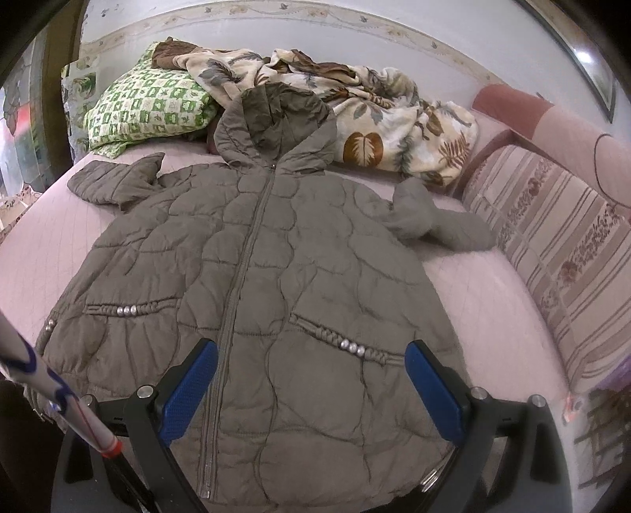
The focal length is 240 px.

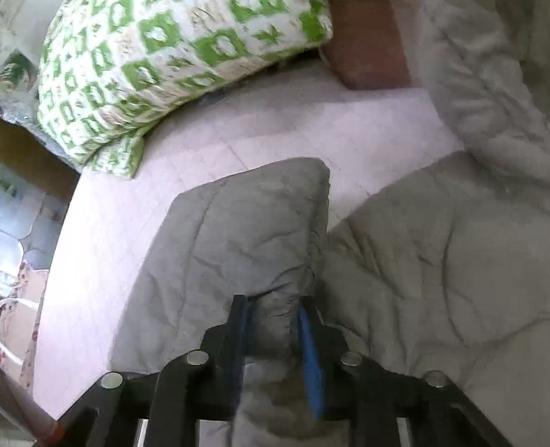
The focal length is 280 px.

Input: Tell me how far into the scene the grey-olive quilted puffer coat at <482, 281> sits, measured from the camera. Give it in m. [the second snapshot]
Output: 0.139 meters
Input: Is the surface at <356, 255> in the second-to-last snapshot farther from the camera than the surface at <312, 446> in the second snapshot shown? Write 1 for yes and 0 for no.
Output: 1
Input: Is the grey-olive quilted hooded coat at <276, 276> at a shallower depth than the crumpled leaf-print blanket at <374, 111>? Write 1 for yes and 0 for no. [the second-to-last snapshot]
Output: 1
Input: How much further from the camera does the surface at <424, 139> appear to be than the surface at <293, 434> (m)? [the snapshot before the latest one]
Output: 0.467 meters
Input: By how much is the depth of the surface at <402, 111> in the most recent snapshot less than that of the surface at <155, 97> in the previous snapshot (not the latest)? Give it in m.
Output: 0.159 meters
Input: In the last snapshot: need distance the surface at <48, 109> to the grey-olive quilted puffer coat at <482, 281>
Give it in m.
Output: 0.597 meters
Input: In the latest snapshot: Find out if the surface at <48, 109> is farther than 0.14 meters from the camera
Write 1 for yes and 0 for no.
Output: 1
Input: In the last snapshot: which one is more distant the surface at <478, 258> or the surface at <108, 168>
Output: the surface at <108, 168>
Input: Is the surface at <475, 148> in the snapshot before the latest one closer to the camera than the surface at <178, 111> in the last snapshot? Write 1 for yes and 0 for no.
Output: 0
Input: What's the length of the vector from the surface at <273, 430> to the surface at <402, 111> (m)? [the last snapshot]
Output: 0.306 meters
